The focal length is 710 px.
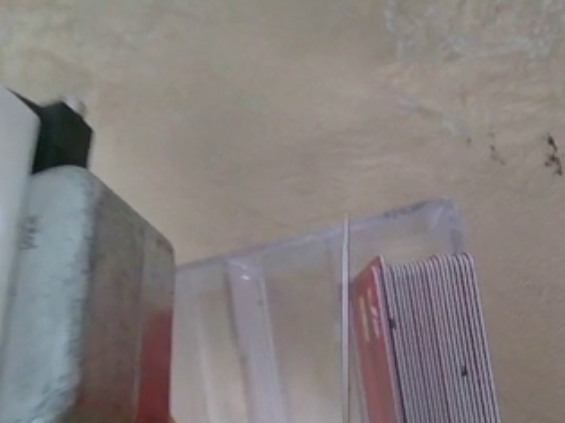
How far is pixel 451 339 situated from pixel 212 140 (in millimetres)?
146

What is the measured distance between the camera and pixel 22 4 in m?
0.308

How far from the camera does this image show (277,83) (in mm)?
247

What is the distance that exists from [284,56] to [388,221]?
0.069 m

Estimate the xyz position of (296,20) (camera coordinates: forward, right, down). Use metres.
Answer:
(0.245, 0.005, -0.064)

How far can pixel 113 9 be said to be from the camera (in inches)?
11.19

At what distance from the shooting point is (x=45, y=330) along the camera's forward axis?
0.301 ft

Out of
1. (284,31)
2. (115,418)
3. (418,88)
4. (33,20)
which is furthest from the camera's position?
(33,20)

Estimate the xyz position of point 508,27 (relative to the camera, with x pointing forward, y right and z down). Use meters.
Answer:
(0.210, 0.068, -0.055)

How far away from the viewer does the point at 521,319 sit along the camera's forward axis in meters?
0.200

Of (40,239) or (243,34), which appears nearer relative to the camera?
(40,239)

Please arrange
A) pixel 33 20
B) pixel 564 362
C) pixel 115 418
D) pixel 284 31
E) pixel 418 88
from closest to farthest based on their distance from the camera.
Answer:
pixel 115 418, pixel 564 362, pixel 418 88, pixel 284 31, pixel 33 20

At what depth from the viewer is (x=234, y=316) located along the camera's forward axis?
0.808 ft

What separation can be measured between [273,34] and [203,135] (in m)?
0.043

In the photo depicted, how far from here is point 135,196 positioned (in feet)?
0.891

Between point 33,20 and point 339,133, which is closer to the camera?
point 339,133

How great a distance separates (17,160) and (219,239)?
149 mm

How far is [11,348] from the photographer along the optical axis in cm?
9.2

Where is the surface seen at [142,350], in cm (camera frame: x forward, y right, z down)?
(10.5, -2.0, 2.1)

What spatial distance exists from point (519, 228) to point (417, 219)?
3.1cm

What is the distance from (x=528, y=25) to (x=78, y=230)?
0.159 metres

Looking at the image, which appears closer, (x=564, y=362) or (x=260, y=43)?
(x=564, y=362)

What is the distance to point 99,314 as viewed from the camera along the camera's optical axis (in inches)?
3.78
